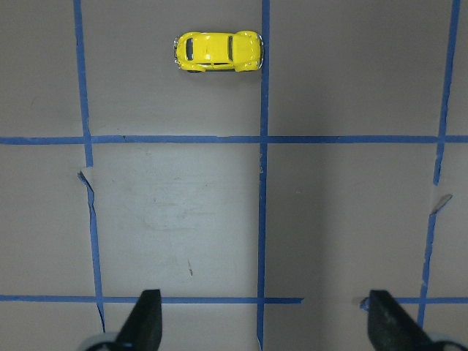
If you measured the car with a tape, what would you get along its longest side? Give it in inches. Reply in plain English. around 4.4 inches
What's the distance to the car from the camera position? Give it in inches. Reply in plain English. I'd say 16.4 inches.
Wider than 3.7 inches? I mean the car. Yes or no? no
